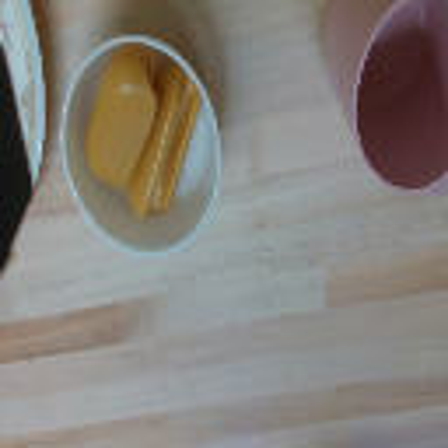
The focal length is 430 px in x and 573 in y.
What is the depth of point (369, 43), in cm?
22.9
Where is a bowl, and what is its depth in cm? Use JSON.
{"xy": [201, 197], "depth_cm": 32.7}
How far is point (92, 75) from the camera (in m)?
0.30
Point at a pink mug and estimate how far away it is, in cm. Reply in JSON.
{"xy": [393, 89], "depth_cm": 32.4}
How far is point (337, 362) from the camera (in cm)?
42.4
